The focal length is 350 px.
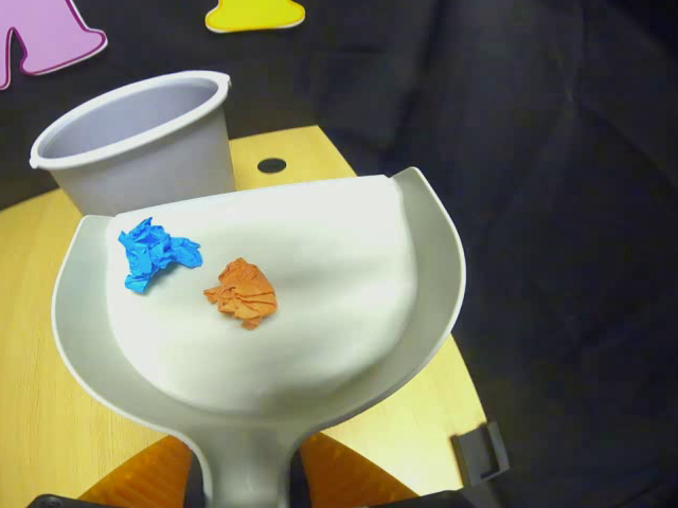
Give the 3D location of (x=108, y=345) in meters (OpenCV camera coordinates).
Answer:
(-0.109, 0.050, 0.129)

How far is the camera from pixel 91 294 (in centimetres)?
14.0

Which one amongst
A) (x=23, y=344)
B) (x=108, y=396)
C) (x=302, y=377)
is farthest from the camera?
(x=23, y=344)

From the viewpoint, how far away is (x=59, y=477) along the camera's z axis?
0.624 feet

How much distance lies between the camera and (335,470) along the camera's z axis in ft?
0.295

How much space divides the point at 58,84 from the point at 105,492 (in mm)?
592

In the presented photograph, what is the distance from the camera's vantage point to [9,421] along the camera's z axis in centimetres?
21.1

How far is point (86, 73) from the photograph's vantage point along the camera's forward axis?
1.112 ft

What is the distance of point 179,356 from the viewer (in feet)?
0.460

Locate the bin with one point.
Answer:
(142, 148)

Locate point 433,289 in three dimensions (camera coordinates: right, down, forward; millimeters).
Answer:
(46, 18, 156)

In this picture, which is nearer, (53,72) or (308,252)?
(308,252)

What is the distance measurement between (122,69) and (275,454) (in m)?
0.576

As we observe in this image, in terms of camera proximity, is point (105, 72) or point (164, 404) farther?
point (105, 72)

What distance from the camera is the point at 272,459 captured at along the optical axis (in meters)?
0.092

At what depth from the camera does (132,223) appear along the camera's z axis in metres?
0.174

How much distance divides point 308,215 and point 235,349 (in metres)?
0.088

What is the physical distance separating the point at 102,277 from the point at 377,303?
0.150 m
